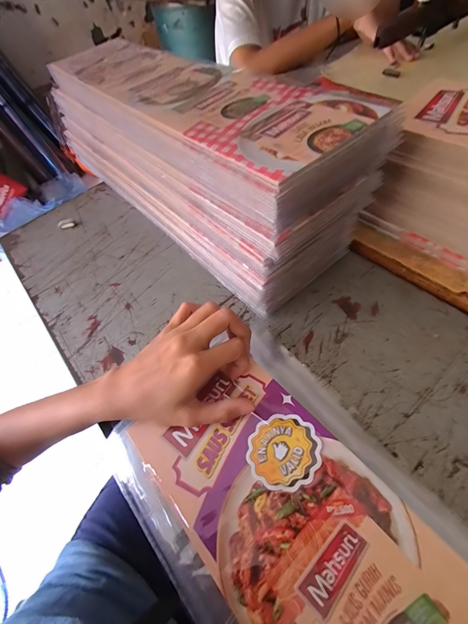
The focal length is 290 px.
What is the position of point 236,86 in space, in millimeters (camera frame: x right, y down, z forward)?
(3, -241, 310)

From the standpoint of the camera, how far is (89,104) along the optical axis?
0.413 meters

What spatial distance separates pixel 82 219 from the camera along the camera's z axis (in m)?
0.489

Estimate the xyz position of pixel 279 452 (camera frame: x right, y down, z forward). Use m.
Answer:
(0.035, 0.109, 0.223)

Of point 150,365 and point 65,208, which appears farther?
point 65,208

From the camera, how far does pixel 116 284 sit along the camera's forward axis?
394 millimetres

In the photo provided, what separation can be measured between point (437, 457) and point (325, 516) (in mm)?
110

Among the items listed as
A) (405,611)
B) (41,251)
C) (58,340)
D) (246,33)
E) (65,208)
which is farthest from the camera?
(246,33)

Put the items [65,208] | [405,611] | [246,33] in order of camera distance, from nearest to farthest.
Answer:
[405,611] → [65,208] → [246,33]

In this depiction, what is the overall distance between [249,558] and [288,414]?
0.319 ft

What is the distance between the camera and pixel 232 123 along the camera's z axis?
26.3 cm

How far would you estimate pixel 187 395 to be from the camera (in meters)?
0.230

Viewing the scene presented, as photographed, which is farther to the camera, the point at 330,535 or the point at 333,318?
the point at 333,318

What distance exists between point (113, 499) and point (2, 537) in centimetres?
37.6

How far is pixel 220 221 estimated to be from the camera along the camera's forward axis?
0.287 m

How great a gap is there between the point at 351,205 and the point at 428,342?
155 millimetres

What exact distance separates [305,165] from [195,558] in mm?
286

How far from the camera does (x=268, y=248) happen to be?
0.247m

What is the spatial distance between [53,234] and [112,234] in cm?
10.8

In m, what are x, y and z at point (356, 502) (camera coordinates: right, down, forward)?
(0.084, 0.130, 0.197)

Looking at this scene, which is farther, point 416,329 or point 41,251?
point 41,251

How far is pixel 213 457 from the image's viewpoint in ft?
0.757

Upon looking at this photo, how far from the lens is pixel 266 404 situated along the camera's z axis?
244 millimetres
